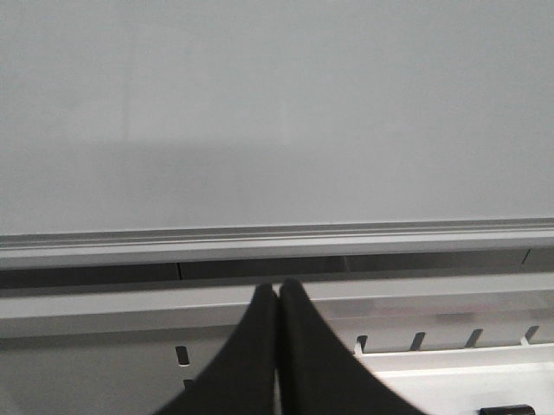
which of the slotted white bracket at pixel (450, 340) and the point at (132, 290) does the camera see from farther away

The slotted white bracket at pixel (450, 340) is deeper.

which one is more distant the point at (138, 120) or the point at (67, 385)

The point at (67, 385), I'd say.

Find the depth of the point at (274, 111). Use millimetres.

The point at (274, 111) sits about 215 mm away.

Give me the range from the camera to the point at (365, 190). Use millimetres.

The camera is 233 mm from the point at (365, 190).

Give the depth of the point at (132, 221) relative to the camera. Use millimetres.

It's roughly 223 mm from the lens.

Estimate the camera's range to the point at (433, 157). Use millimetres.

Looks like 235 mm.

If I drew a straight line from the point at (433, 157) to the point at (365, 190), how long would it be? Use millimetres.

I get 42 mm.

